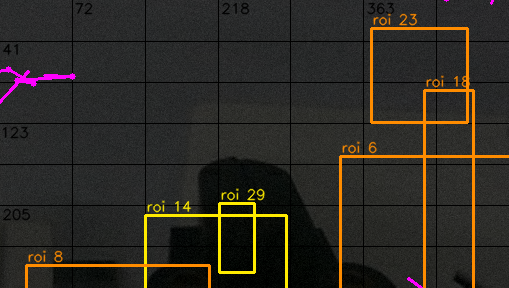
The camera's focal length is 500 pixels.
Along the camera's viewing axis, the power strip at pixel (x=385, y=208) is 4.7 inches out.
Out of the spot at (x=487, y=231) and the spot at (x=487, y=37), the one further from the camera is the spot at (x=487, y=37).
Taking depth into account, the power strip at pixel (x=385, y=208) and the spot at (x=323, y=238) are 1.7 inches apart.
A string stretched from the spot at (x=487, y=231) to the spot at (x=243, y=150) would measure 2.3 inches.
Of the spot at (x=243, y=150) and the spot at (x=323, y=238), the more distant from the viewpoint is the spot at (x=243, y=150).
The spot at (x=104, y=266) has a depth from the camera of 5.0 inches.
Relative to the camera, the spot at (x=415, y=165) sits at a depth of 4.8 inches.
